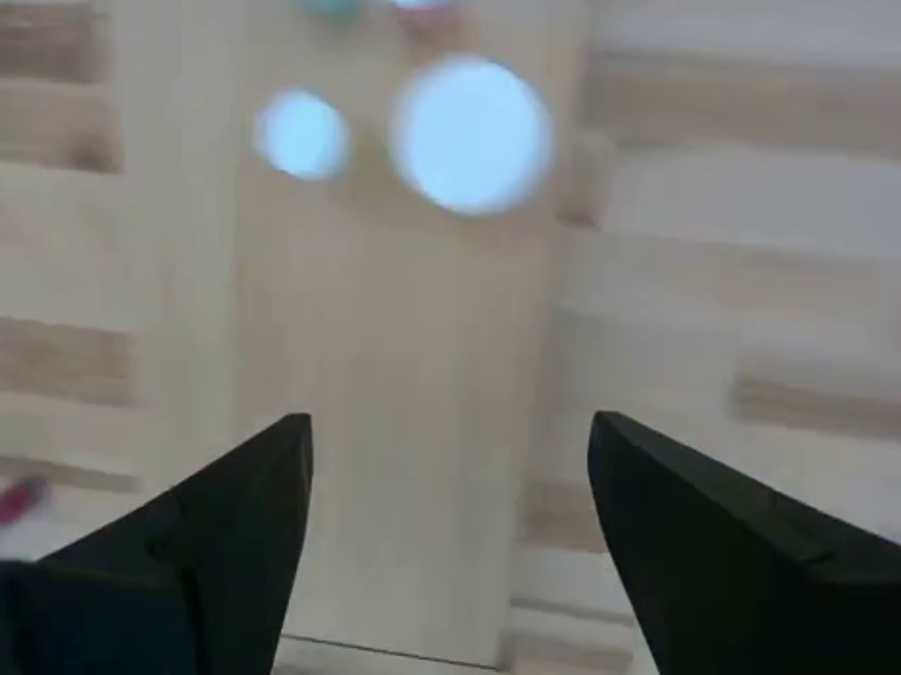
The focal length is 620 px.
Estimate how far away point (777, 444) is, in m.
0.318
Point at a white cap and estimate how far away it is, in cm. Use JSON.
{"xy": [471, 123], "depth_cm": 19.6}
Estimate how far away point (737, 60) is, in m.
0.275
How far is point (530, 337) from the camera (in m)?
0.274
